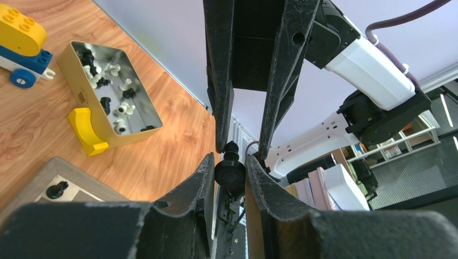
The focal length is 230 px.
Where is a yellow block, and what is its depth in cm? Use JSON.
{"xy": [94, 145], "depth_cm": 36.3}
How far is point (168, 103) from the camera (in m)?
0.604
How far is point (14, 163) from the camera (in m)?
0.294
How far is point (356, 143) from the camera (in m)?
0.449
